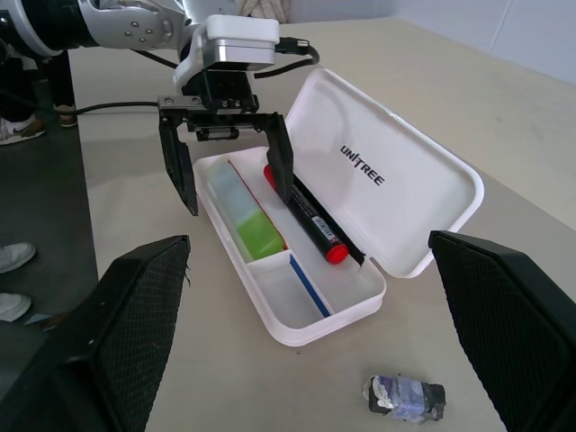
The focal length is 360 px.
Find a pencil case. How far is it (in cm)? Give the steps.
Pixel: (423, 193)
Endpoints: (239, 273), (420, 131)
Apparent span = sqrt((420 - 239)^2 + (273 - 131)^2) = 230 px
Physical span ≈ 15.9 cm
Distance = focal length * physical span / apparent span = 360 * 15.9 / 230 = 24.9 cm
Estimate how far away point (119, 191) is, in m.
0.326
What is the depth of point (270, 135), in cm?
29.6
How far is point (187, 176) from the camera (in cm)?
24.9
